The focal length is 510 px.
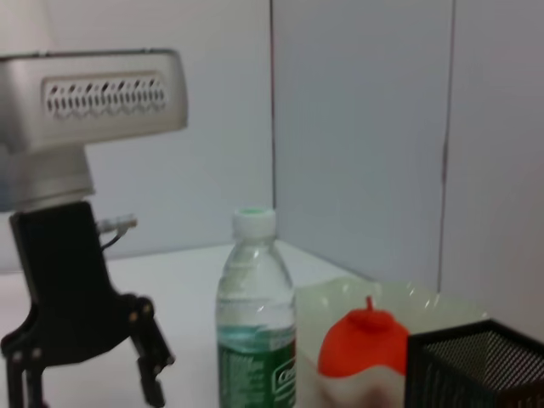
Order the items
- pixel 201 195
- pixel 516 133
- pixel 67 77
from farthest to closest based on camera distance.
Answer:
1. pixel 201 195
2. pixel 516 133
3. pixel 67 77

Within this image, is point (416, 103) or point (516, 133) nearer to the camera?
point (516, 133)

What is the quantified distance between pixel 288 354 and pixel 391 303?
22.5cm

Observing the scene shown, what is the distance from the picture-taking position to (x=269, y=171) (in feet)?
3.15

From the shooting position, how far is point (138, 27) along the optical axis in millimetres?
808

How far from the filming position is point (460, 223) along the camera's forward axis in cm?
58.5

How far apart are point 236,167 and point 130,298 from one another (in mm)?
615

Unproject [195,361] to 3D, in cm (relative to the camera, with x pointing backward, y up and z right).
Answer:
(-51.0, -15.5, -8.1)

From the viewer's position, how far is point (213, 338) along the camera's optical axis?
0.56m

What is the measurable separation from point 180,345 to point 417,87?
0.41m

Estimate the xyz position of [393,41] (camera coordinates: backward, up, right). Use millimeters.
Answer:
(-653, 207, 146)

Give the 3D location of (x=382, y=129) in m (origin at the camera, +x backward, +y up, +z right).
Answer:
(-0.686, 0.101, 0.139)

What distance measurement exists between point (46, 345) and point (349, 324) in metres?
0.25

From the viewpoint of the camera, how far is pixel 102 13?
0.78m

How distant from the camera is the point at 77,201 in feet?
0.98

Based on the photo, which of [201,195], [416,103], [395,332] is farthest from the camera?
[201,195]

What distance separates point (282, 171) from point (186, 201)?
18.5cm

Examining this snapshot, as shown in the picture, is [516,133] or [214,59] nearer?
[516,133]

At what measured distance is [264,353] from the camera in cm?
35.9

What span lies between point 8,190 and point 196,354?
295 millimetres

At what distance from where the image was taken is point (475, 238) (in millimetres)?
568

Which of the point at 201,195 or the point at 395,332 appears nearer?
the point at 395,332

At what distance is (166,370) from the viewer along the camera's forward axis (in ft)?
1.62
